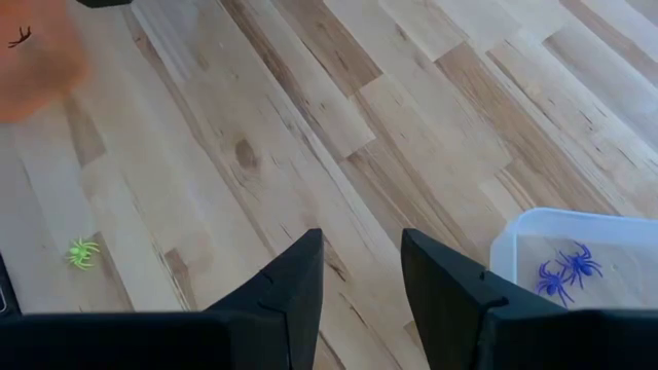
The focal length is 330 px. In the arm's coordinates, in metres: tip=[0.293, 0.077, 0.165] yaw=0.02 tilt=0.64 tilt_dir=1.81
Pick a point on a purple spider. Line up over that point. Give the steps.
Purple spider: pixel (551, 281)
Going straight down, the gripper lands at: (384, 260)
Offset right in the image ≈ 0.130 m
Offset up in the image ≈ -0.017 m
Image right, in the arm's axes = (cos(yaw), sin(yaw)) = (cos(0.02), sin(0.02)) = (1.000, 0.020)
Image up, in the arm's axes = (-sin(yaw), cos(yaw)) = (-0.020, 1.000)
Move = offset right × image right + offset up × image up = 0.130 × (1.000, 0.020) + (-0.017) × (-0.020, 1.000) = (0.130, -0.014) m
Target = tip + move = (0.293, 0.077) + (0.130, -0.014) = (0.423, 0.063) m
Length of the move = √(0.130² + (-0.014)²) = 0.131 m
Lined up already (within 0.02 m)? 0.131 ≥ 0.02, so no
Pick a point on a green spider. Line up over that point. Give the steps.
Green spider: pixel (83, 247)
Going straight down, the gripper lands at: (384, 260)
Offset right in the image ≈ -0.281 m
Offset up in the image ≈ 0.013 m
Image right, in the arm's axes = (cos(yaw), sin(yaw)) = (cos(0.02), sin(0.02)) = (1.000, 0.020)
Image up, in the arm's axes = (-sin(yaw), cos(yaw)) = (-0.020, 1.000)
Move = offset right × image right + offset up × image up = -0.281 × (1.000, 0.020) + 0.013 × (-0.020, 1.000) = (-0.281, 0.007) m
Target = tip + move = (0.293, 0.077) + (-0.281, 0.007) = (0.012, 0.084) m
Length of the move = √((-0.281)² + 0.007²) = 0.281 m
Lined up already (within 0.02 m)? 0.281 ≥ 0.02, so no
